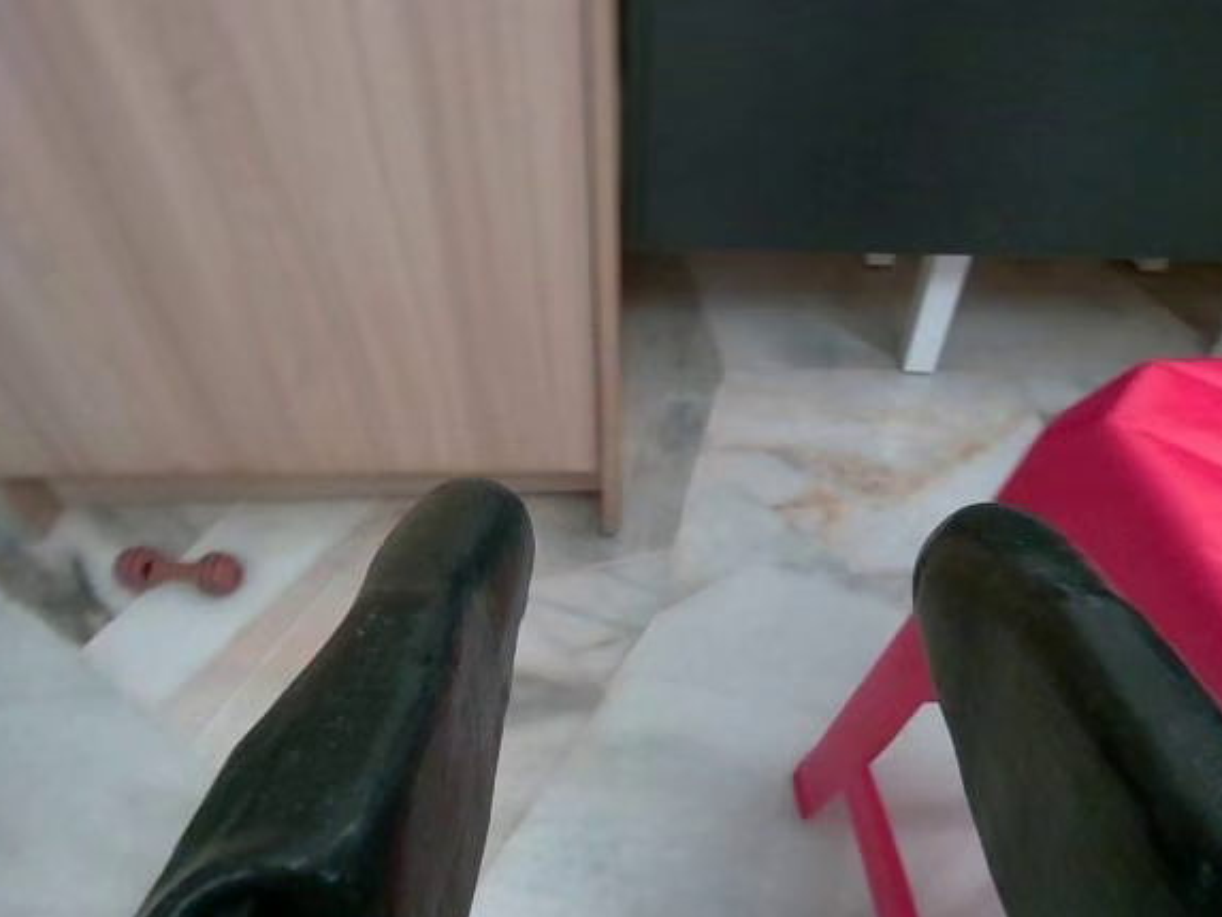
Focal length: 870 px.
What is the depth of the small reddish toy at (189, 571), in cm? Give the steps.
Real span ≈ 11.8 cm
Edge pixels: (115, 566), (241, 576)
Apparent span = √((241 − 115)² + (576 − 566)²) = 126 px
Distance from the camera = focal length × real span / apparent span = 870 × 11.8 / 126 = 81.5 cm
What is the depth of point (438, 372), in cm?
72.8
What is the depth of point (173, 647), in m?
0.779
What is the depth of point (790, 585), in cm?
85.8
